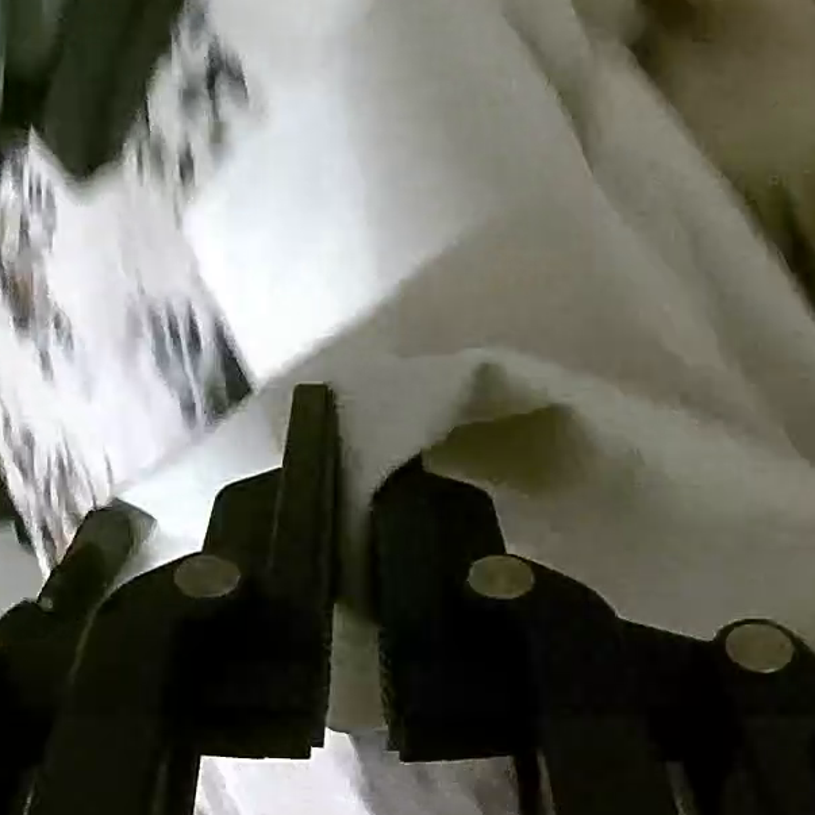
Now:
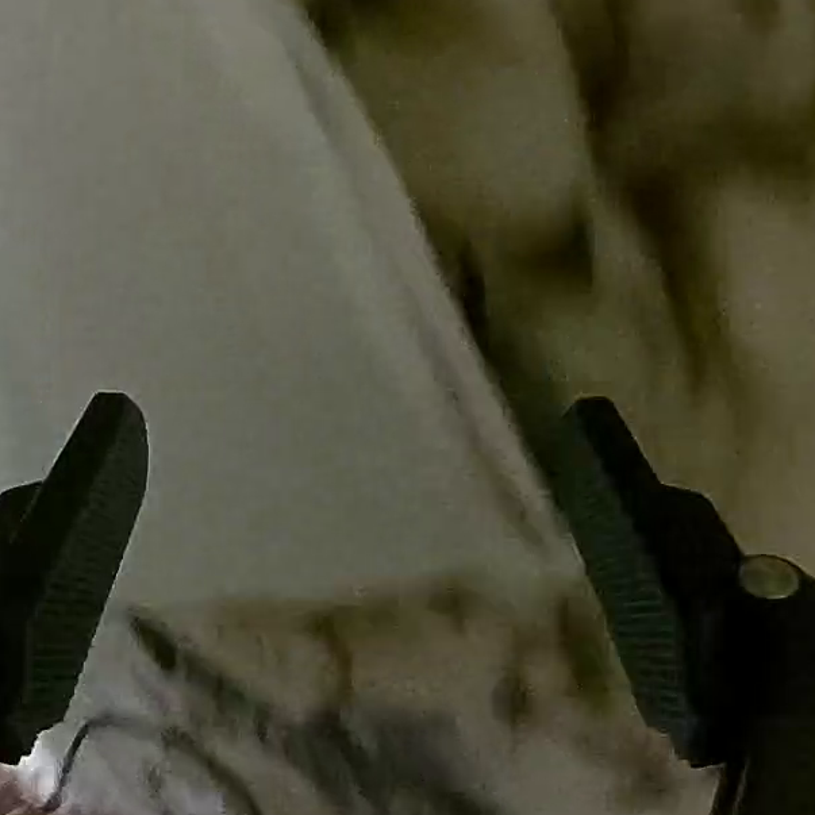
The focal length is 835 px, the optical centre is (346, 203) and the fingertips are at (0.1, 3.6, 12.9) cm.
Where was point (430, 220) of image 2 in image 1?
[752, 198]
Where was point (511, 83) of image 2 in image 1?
[797, 60]
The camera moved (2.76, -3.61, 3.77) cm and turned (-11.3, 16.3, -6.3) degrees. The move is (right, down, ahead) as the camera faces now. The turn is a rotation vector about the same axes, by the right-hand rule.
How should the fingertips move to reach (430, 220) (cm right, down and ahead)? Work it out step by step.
In image 1: (752, 198)
Lens distortion: significant, but it mostly cancels in the depth
With the camera's turn undone = (752, 198) rotated by (11.3, -16.3, 6.3) degrees = (498, 67)
Parallax in y = 67 - 220 = -153 px
Pixels from centre = 67 - 203 = -136 px
Depth = (focal length × move down - pixels from centre × move ahead) / parallax = (835 × (-3.61) - (-136) × 3.77) / (-153) = (-3014.35 - (-512.72)) / (-153) = -2501.63 / (-153) = 16.4 cm
Right of the camera = (x - centre x) × depth / focal length = (430 - 346) × 16.4 / 835 = 1.6 cm
Down from the camera = (y - centre y) × depth / focal length = (220 - 203) × 16.4 / 835 = 0.3 cm
From the fingertips = (right, down, depth) - fingertips = (1.6, 0.3, 16.4) - (0.1, 3.6, 12.9) = (1.5, -3.3, 3.5) cm
Is that point where the fingertips would close? no
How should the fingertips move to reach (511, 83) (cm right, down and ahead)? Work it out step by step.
In image 1: (797, 60)
Lens distortion: significant, but it mostly cancels in the depth
With the camera's turn undone = (797, 60) rotated by (11.3, -16.3, 6.3) degrees = (558, -57)
Parallax in y = -57 - 83 = -140 px
Pixels from centre = -57 - 203 = -260 px
Depth = (focal length × move down - pixels from centre × move ahead) / parallax = (835 × (-3.61) - (-260) × 3.77) / (-140) = (-3014.35 - (-980.2)) / (-140) = -2034.15 / (-140) = 14.5 cm
Right of the camera = (x - centre x) × depth / focal length = (511 - 346) × 14.5 / 835 = 2.9 cm
Down from the camera = (y - centre y) × depth / focal length = (83 - 203) × 14.5 / 835 = -2.1 cm
From the fingertips = (right, down, depth) - fingertips = (2.9, -2.1, 14.5) - (0.1, 3.6, 12.9) = (2.8, -5.7, 1.6) cm
Is that point where the fingertips would close? no
